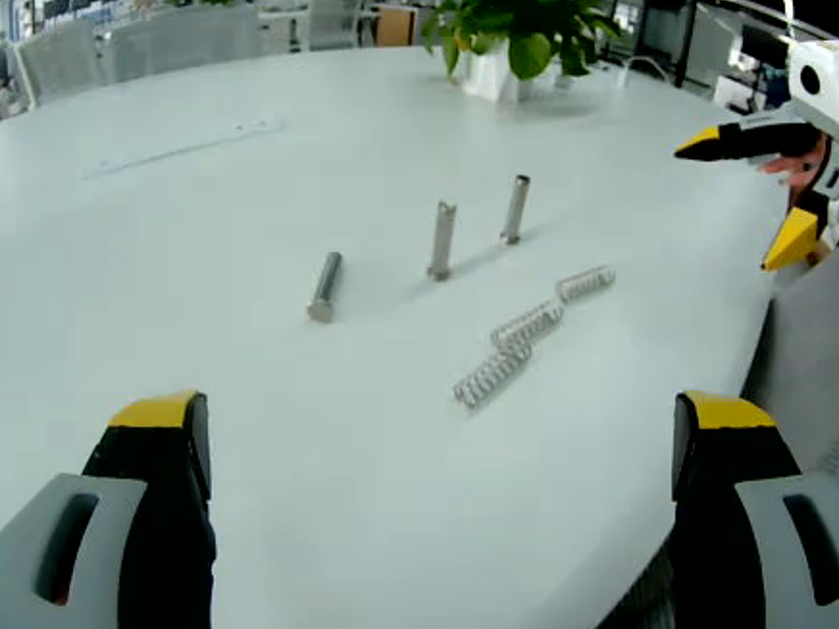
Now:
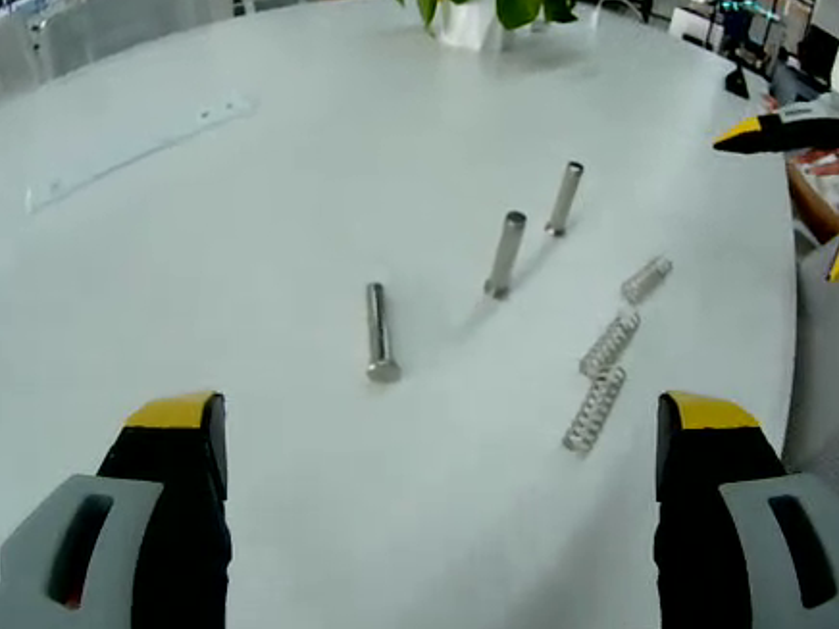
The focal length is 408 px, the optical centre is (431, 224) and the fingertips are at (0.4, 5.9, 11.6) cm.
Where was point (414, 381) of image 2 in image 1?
[344, 326]
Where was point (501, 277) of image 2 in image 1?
[441, 263]
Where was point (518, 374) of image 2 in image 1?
[434, 335]
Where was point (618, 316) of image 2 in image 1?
[543, 305]
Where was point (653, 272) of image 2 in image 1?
[594, 277]
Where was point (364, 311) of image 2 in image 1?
[322, 273]
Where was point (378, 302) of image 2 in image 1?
[333, 266]
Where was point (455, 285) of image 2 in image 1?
[407, 267]
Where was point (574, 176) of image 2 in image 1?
[521, 187]
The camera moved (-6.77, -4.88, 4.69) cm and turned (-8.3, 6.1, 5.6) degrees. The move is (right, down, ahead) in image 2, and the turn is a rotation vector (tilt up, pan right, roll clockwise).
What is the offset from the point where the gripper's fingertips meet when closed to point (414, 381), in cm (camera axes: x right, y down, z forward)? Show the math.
Same point in image 1: (344, 326)
Lens distortion: small
With the camera's turn undone = (344, 326) rotated by (8.3, -6.1, -5.6) degrees = (308, 277)
Shift in x = 308 − 414 = -106 px
Pixels from centre = 308 − 431 = -123 px
Depth = (focal length × move right − pixels from centre × move ahead) / shift = (408 × (-6.77) − (-123) × 4.69) / (-106) = (-2762.16 − (-576.87)) / (-106) = -2185.29 / (-106) = 20.6 cm
Right of the camera ≈ -0.9 cm
Down from the camera ≈ 8.4 cm
Offset = (right, down, depth) − fingertips = (-0.9, 8.4, 20.6) − (0.4, 5.9, 11.6) = (-1.3, 2.5, 9.0) cm
If I closed now, would that point be between the fingertips? no
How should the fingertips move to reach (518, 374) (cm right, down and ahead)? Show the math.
Same point in image 1: (434, 335)
Lens distortion: small
With the camera's turn undone = (434, 335) rotated by (8.3, -6.1, -5.6) degrees = (399, 275)
Shift in x = 399 − 518 = -119 px
Pixels from centre = 399 − 431 = -32 px
Depth = (focal length × move right − pixels from centre × move ahead) / shift = (408 × (-6.77) − (-32) × 4.69) / (-119) = (-2762.16 − (-150.08)) / (-119) = -2612.08 / (-119) = 22.0 cm
Right of the camera ≈ 5.0 cm
Down from the camera ≈ 8.6 cm
Offset = (right, down, depth) − fingertips = (5.0, 8.6, 22.0) − (0.4, 5.9, 11.6) = (4.6, 2.7, 10.4) cm
If I closed now, would that point be between the fingertips? no
